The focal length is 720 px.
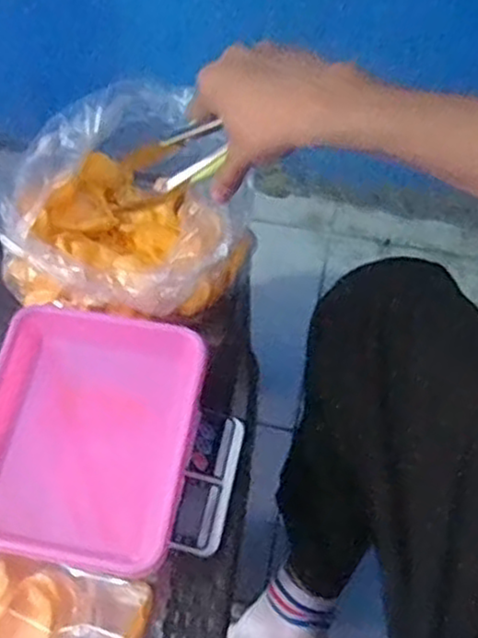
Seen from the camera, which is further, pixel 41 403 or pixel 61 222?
pixel 61 222

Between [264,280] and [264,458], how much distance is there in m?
0.31

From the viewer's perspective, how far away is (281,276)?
4.193 feet

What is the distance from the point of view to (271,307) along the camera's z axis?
3.968 ft

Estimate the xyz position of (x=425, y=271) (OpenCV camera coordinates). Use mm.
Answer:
(174, -42, 721)

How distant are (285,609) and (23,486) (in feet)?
1.33

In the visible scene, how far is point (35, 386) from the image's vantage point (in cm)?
63.2

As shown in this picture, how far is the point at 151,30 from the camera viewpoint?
1087 mm

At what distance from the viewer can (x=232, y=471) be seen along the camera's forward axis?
2.103 feet

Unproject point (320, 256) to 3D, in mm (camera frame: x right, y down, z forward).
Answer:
(143, -108, 1355)

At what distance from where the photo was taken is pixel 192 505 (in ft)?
2.02

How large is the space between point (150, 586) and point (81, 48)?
0.92 metres

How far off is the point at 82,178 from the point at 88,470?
0.34 m

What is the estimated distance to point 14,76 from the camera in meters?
1.32

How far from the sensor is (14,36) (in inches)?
48.36

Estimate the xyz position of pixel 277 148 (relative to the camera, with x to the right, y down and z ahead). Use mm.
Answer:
(24, -113, 507)

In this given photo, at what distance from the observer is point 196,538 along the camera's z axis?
0.60m

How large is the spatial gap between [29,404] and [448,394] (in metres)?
0.39

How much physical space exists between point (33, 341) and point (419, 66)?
644 mm
